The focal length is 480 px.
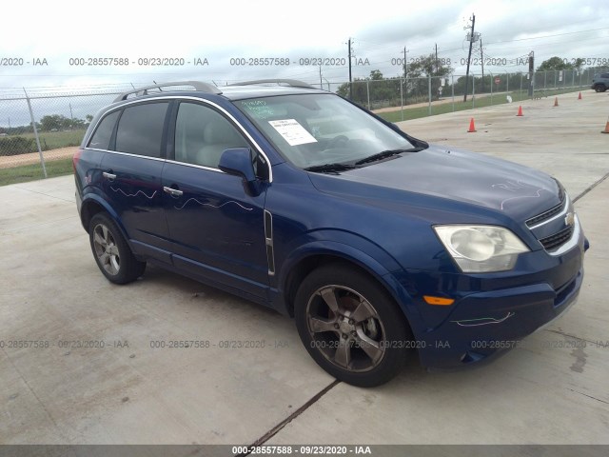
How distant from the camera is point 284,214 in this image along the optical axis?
287 centimetres

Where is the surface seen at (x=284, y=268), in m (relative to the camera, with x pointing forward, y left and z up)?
(2.94, 0.13, -0.25)

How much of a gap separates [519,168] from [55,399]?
3372 millimetres

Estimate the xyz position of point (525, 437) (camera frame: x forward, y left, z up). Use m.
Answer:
(2.36, -1.09, -1.03)

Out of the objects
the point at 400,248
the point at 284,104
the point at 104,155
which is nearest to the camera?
the point at 400,248

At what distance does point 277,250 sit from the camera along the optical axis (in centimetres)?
296

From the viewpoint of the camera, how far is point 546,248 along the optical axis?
253 centimetres

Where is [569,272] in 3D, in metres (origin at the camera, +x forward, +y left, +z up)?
(2.62, -1.45, -0.24)

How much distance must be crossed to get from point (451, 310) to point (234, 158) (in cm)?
155

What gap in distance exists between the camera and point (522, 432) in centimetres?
239

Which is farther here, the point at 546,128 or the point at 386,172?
the point at 546,128

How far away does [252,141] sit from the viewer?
10.3 feet

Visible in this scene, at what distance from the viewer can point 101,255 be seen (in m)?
4.75

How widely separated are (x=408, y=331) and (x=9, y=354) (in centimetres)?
287

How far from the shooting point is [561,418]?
247 cm

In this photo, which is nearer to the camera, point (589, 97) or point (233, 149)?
point (233, 149)

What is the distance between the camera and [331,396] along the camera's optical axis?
2766 mm

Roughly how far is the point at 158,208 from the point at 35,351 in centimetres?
136

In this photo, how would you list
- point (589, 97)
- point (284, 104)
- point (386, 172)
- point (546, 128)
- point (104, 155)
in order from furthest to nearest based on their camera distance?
point (589, 97) > point (546, 128) > point (104, 155) > point (284, 104) > point (386, 172)

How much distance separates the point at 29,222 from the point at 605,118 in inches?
739

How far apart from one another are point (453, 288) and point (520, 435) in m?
0.82

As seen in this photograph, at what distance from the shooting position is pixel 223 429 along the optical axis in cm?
256
